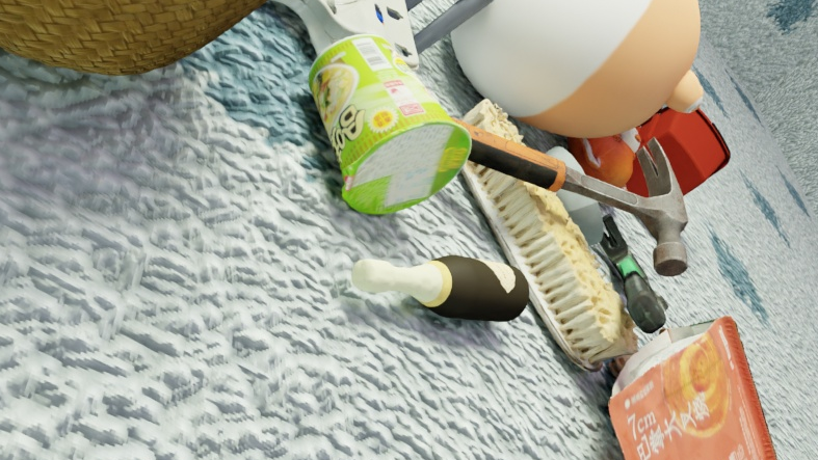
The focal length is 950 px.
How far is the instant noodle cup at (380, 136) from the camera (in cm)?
70.1
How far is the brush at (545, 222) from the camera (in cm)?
87.2
